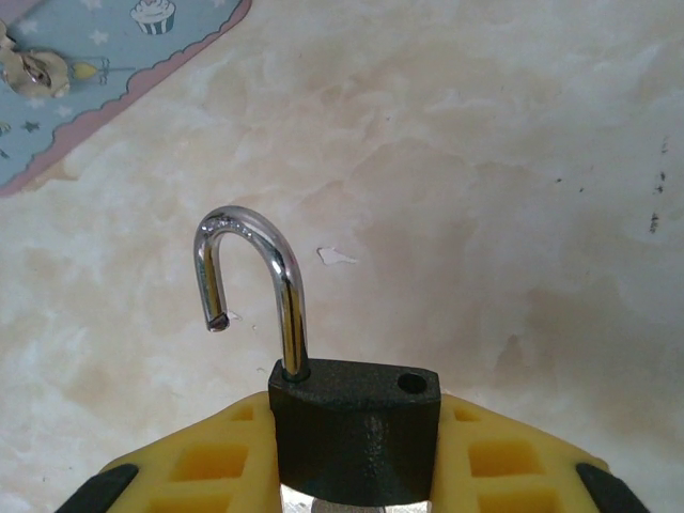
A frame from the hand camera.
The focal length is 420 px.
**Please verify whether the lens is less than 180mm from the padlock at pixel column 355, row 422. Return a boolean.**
true

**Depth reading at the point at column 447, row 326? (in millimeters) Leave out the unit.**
156

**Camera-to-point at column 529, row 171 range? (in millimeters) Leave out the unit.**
153

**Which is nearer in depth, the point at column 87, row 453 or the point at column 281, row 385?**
point at column 281, row 385

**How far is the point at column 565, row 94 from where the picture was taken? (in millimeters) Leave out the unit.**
151

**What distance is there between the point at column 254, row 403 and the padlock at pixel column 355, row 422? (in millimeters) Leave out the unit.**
22

